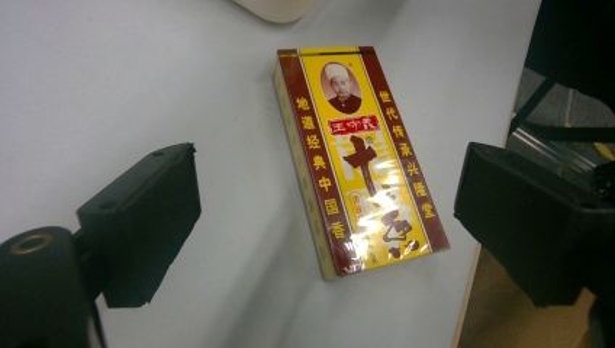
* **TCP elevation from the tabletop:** 0.059 meters
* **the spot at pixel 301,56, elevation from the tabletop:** 0.024 meters
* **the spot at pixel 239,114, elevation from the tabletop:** 0.000 meters
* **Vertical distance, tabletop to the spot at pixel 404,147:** 0.024 meters
